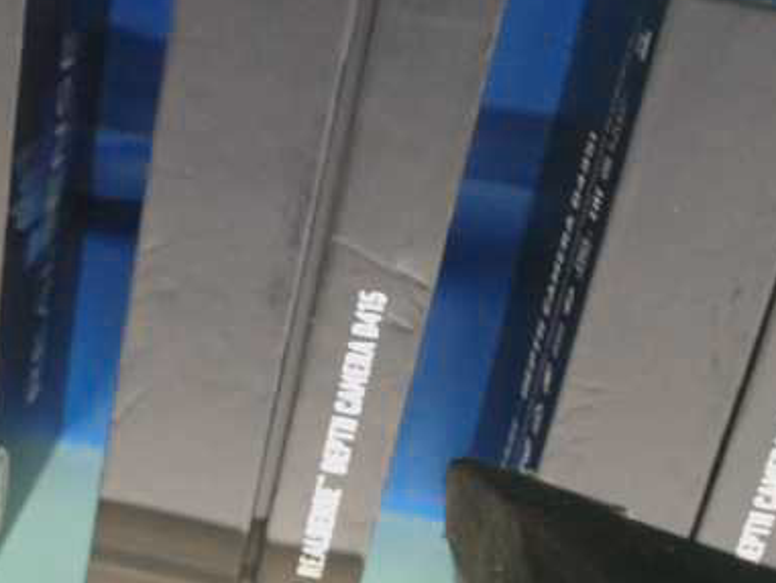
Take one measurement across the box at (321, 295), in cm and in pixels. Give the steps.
Physical size ≈ 5.2 cm
Edges: (138, 259), (423, 316)
Size in the image = √((423 - 138)² + (316 - 259)²) = 291 px
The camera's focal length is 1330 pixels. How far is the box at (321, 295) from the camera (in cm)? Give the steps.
Distance from the camera = focal length · physical size / size in the image = 1330 · 5.2 / 291 = 23.8 cm
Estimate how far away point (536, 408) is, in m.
0.258
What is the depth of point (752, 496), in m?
0.241
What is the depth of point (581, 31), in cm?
29.1
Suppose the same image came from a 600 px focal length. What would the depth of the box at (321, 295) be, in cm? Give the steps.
Distance from the camera = focal length · physical size / size in the image = 600 · 5.2 / 291 = 10.7 cm
